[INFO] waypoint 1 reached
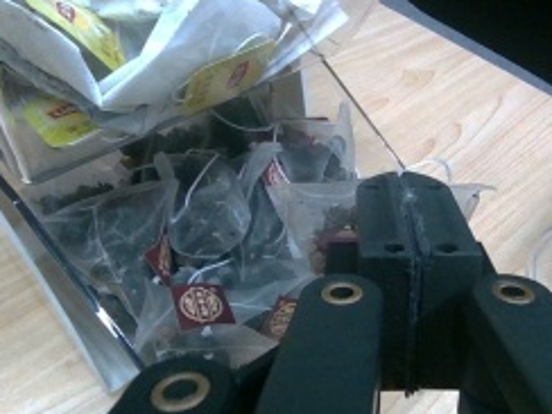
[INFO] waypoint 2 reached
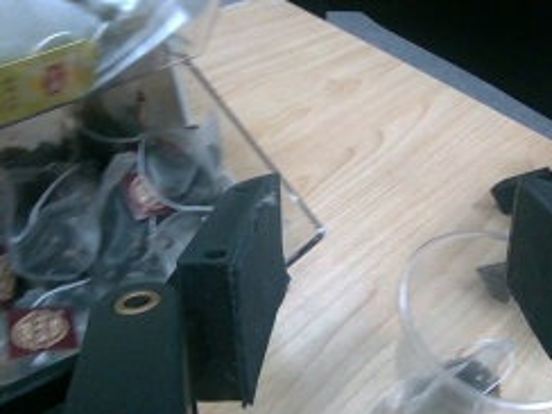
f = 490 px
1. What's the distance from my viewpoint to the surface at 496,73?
Looks like 1176 mm.
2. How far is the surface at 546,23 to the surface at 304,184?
Just about 976 mm.
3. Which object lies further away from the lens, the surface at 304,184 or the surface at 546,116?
The surface at 546,116 is further.
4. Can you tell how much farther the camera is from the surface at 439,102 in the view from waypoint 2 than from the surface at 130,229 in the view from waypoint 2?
I'd say 210 mm.
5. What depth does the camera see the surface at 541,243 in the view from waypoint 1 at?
The depth is 291 mm.
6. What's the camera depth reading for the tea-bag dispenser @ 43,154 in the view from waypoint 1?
Around 144 mm.
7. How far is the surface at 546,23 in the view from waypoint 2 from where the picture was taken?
Maybe 1008 mm.
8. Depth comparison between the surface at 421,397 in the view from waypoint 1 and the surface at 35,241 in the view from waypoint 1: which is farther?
The surface at 421,397 in the view from waypoint 1 is the more distant one.
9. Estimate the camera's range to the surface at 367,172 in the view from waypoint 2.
That's 343 mm.
